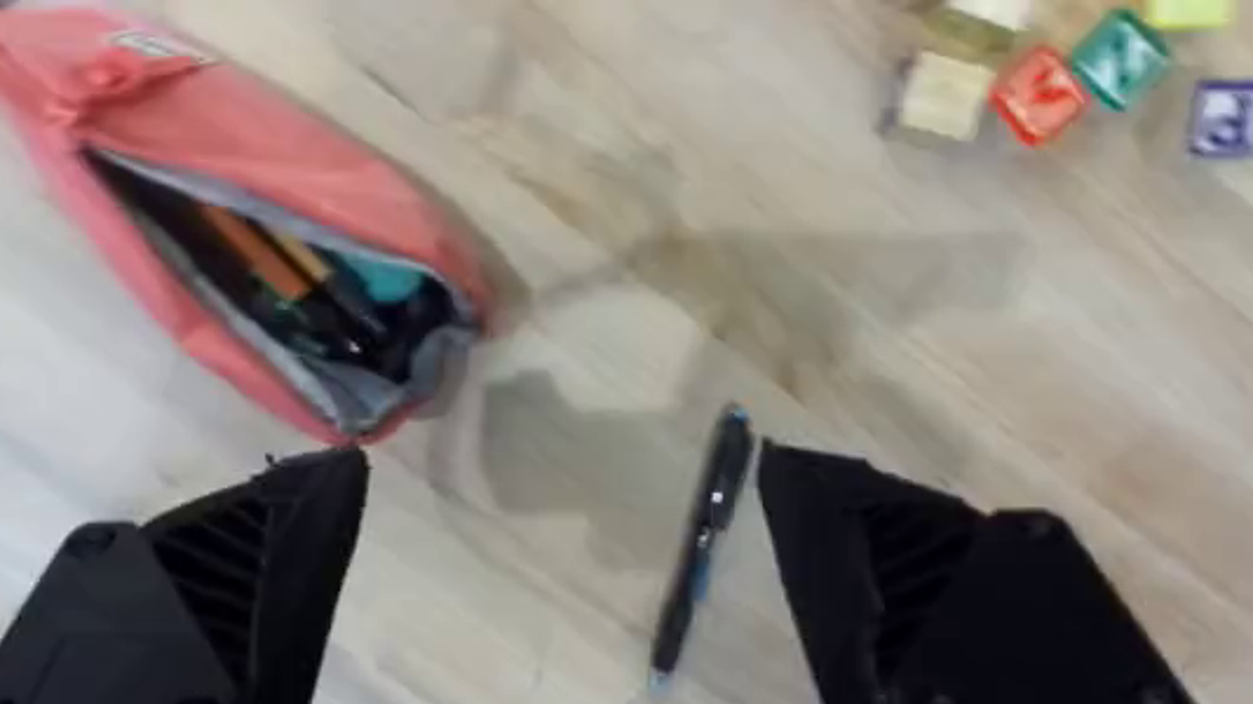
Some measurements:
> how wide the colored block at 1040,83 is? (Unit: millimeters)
I'd say 29 mm.
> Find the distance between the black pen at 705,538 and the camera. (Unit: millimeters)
The camera is 399 mm from the black pen at 705,538.
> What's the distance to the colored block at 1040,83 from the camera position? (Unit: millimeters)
The colored block at 1040,83 sits about 336 mm away.
